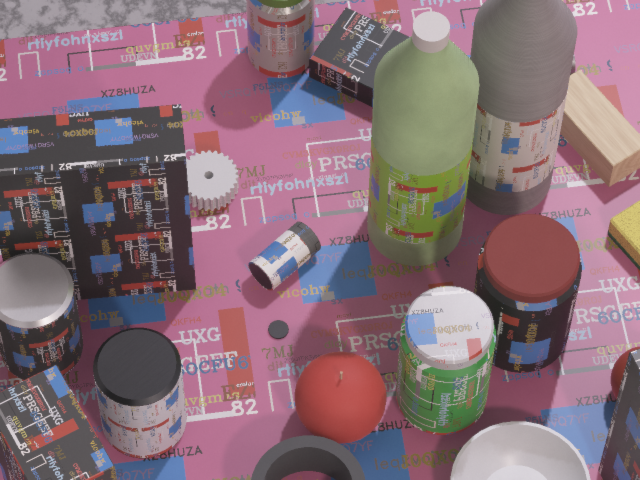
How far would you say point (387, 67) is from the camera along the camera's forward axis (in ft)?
6.26

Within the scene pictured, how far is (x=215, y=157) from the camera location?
213.8 cm

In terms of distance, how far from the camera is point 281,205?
7.004ft

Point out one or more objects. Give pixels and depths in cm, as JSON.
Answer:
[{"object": "coin", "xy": [278, 329], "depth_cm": 206.6}, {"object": "block", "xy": [599, 131], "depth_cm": 213.4}]

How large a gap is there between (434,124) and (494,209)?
9.55 inches

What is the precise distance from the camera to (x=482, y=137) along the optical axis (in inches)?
80.29

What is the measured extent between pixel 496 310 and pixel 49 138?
0.41 m

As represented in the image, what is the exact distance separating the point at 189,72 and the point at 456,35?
0.858 ft

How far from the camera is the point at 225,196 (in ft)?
6.95

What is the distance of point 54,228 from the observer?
1971 millimetres

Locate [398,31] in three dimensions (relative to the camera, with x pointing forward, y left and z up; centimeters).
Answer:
(223.7, -7.6, 20.3)

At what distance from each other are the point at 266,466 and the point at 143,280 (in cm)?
22.5

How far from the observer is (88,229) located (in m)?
1.98

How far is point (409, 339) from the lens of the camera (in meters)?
1.91

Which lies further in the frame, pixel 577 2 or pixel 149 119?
pixel 577 2

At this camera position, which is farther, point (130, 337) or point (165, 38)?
point (165, 38)

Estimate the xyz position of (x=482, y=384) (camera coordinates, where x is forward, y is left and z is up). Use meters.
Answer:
(1.957, -0.138, -0.123)
